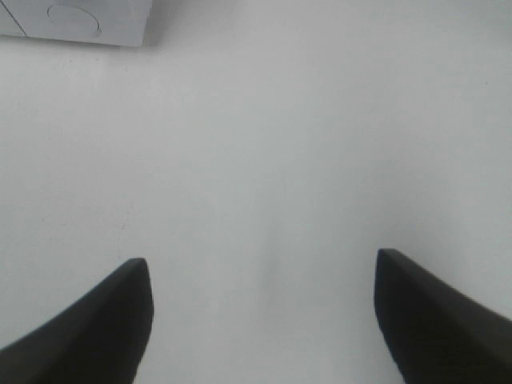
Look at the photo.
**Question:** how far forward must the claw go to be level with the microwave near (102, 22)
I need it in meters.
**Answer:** 0.217

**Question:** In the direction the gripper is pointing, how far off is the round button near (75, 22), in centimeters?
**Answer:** 22.0

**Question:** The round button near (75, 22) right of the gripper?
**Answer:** no

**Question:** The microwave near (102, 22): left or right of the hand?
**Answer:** left

